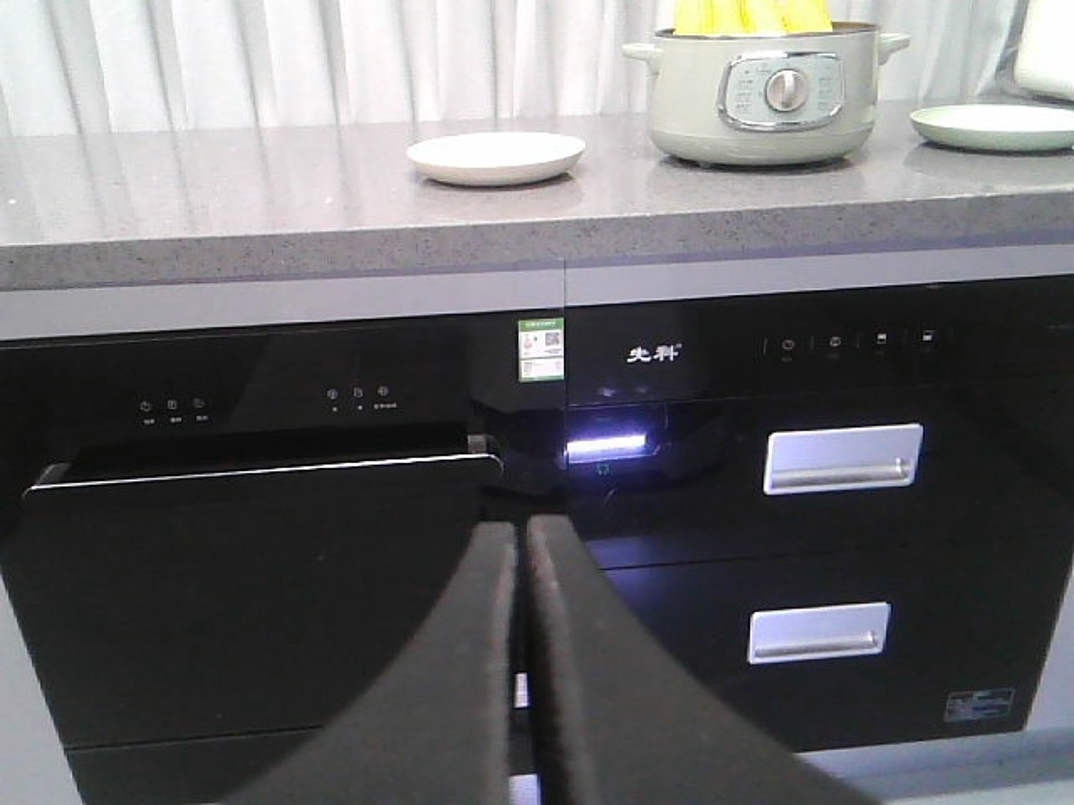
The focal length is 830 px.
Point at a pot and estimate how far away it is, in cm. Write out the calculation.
Location: (789, 99)
Opposite edges: (648, 99), (875, 90)
Size in pixels = √((875 - 648)² + (99 - 90)²) = 227 px
Physical size ≈ 23.1 cm
Distance = focal length · physical size / size in pixels = 830 · 23.1 / 227 = 84.5 cm
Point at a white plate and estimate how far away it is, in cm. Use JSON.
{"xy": [1016, 135], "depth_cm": 88.4}
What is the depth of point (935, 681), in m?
1.026
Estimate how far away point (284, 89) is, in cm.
127.9
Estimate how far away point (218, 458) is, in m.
0.816
